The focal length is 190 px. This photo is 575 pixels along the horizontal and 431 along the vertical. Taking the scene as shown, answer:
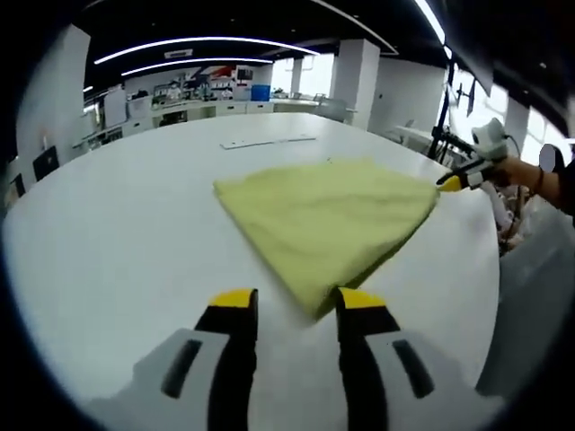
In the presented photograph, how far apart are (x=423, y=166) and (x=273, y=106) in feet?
7.649

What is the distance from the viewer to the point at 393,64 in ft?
10.480

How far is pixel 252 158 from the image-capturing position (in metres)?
0.372

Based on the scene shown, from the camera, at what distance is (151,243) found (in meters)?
0.163

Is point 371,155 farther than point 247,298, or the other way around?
point 371,155

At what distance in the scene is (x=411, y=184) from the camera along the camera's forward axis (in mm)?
330

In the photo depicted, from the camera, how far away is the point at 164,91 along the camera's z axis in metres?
3.918

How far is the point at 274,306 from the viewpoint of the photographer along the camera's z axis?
0.131 m

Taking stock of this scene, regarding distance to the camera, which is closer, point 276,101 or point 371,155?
point 371,155

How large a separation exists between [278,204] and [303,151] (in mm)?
247

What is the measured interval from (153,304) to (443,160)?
7.396 ft

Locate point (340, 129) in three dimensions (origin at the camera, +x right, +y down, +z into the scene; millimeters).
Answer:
(192, -350, 737)

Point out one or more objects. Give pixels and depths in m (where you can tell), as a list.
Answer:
- yellow garment [327,211]: 0.231 m
- round white table [117,233]
- thin white strip [268,141]: 0.476 m

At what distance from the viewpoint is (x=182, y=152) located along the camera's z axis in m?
0.396

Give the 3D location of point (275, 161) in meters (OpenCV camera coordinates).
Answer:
(-0.039, -0.101, 0.367)

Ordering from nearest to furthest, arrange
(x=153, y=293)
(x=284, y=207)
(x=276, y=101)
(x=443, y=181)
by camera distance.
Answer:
(x=153, y=293), (x=284, y=207), (x=443, y=181), (x=276, y=101)

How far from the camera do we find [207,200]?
0.238m

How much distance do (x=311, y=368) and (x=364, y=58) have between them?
181.81 inches
